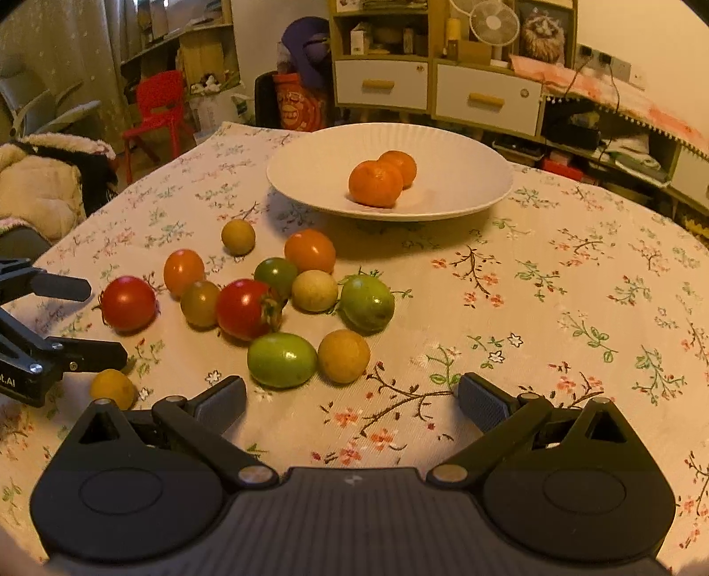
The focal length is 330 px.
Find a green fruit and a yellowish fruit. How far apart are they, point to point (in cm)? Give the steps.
Green fruit: pixel (279, 360), depth ≈ 15.0 cm
Yellowish fruit: pixel (343, 352), depth ≈ 15.1 cm
Difference across the image ≈ 3.0 cm
Depth difference = 15.1 − 15.0 = 0.1 cm
Distance = √(difference across the image² + depth difference²) = √(3.0² + 0.1²) = 3.0 cm
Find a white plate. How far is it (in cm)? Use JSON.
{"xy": [461, 177], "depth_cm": 27.9}
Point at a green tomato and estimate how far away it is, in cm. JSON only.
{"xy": [279, 273], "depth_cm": 19.5}
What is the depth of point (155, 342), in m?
0.186
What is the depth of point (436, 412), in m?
0.144
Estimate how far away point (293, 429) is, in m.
0.144
